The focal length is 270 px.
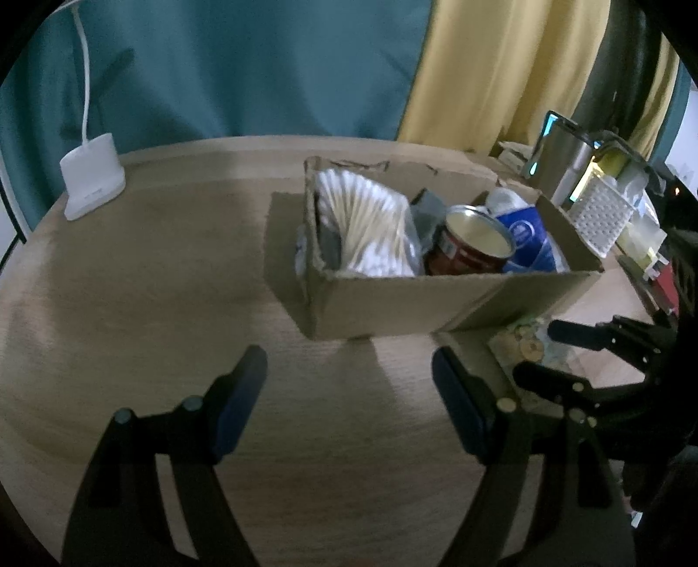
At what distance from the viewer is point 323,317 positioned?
0.445 ft

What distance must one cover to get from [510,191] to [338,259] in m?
0.18

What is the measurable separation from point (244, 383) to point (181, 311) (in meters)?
0.11

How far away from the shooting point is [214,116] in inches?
12.97

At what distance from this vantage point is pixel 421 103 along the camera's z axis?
0.38m

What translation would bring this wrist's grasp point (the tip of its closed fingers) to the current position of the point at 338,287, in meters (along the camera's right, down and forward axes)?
(-0.004, -0.033, -0.016)

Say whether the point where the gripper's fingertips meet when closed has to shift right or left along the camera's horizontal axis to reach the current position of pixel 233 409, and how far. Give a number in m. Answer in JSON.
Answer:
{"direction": "left", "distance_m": 0.037}

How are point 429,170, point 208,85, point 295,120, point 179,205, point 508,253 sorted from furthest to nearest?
point 295,120 → point 208,85 → point 179,205 → point 429,170 → point 508,253

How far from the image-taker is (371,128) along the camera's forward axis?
0.41m

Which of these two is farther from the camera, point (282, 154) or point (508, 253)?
point (282, 154)

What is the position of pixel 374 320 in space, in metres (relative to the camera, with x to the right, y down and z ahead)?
(0.015, 0.020, 0.146)

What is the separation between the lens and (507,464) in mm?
46

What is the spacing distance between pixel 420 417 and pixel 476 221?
0.13 metres

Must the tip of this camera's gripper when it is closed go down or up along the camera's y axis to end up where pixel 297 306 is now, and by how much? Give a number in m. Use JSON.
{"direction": "up", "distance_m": 0.020}

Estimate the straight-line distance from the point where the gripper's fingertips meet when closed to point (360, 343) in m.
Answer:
0.04

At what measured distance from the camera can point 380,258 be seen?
0.14 m

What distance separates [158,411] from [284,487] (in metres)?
0.08

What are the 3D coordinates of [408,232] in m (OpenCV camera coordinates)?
(0.038, -0.032, 0.161)

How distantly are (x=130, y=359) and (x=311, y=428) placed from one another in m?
0.13

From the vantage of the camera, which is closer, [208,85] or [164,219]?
[164,219]

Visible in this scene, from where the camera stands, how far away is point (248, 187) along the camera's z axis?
10.66 inches

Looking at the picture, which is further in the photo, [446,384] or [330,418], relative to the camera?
[330,418]

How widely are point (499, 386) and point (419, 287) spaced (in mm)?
103

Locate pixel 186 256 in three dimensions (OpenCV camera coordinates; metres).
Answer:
(-0.133, -0.023, 0.192)

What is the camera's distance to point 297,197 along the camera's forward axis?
0.27 metres

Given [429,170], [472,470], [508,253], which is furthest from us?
[429,170]

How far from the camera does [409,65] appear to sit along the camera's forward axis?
0.32 metres
